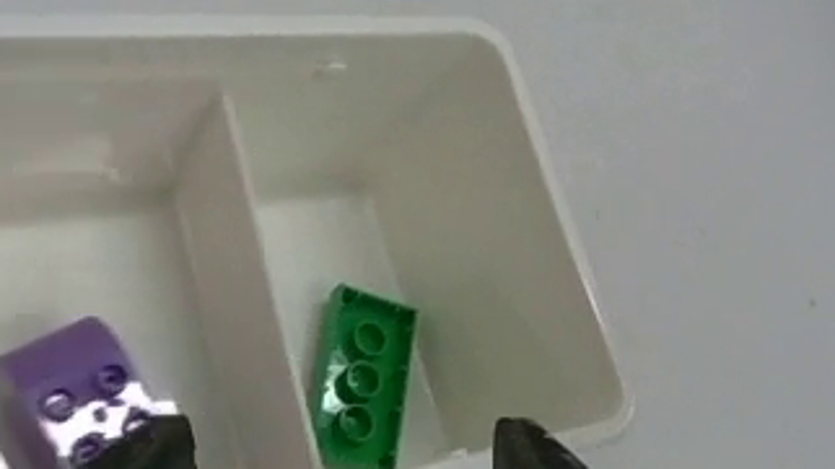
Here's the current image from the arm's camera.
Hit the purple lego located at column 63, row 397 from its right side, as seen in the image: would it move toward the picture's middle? No
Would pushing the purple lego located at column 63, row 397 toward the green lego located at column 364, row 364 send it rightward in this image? Yes
